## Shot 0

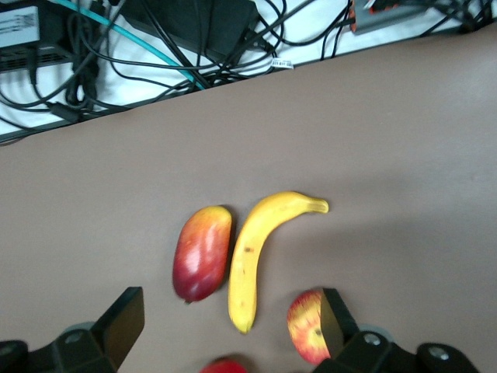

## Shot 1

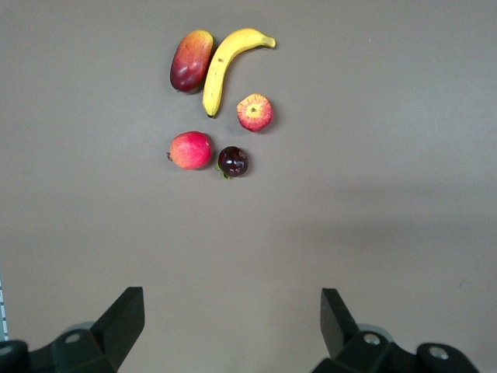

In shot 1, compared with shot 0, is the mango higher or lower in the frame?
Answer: higher
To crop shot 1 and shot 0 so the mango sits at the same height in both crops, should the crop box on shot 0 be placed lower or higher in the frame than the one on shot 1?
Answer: lower
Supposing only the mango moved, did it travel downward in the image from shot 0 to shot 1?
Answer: no
